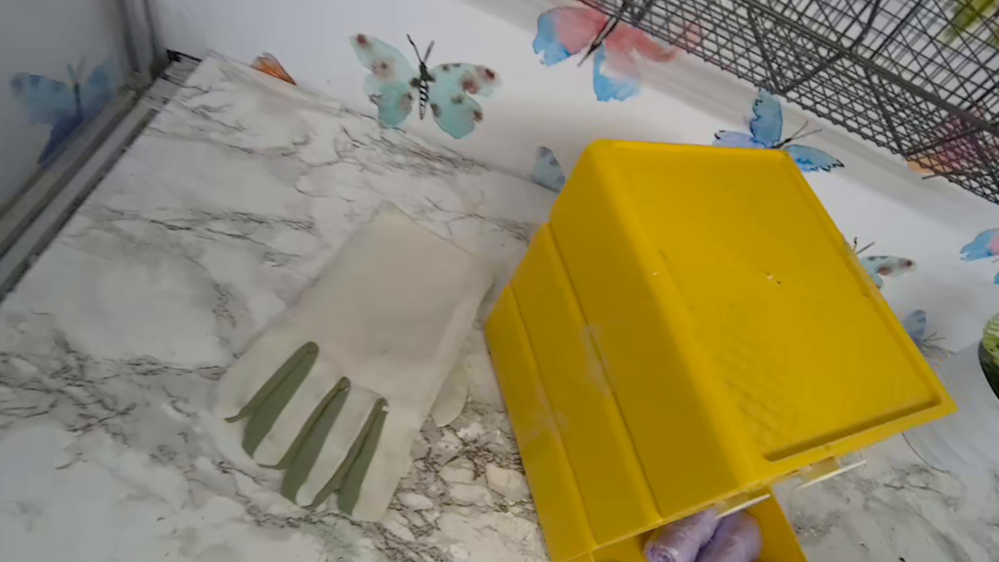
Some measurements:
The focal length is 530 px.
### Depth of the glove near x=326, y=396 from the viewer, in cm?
40.5cm.

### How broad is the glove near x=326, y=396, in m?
0.140m.

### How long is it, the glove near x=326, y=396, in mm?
241mm.

